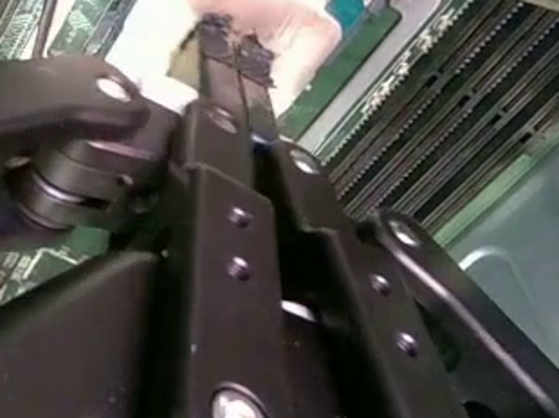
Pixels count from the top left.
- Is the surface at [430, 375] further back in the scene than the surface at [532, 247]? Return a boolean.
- false
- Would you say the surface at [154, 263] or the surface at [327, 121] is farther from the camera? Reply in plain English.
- Out of the surface at [154, 263] and the surface at [327, 121], the one further from the camera is the surface at [327, 121].
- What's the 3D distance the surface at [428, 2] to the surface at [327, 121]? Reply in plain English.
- A straight line from the surface at [428, 2] to the surface at [327, 121] would be 3.7 cm long.
